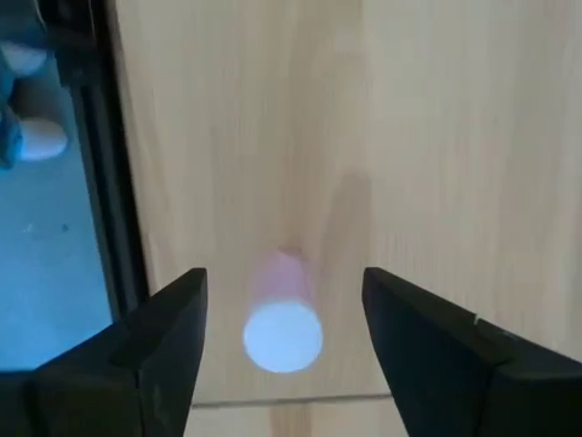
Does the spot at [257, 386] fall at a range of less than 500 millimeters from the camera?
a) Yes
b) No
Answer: a
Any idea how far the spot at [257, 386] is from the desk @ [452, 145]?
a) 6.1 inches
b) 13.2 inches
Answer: a
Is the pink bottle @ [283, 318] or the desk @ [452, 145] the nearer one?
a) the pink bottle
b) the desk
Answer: a
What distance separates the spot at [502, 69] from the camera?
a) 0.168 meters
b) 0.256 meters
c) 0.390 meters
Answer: a
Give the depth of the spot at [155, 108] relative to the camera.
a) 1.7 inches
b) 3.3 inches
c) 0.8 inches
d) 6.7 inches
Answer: d
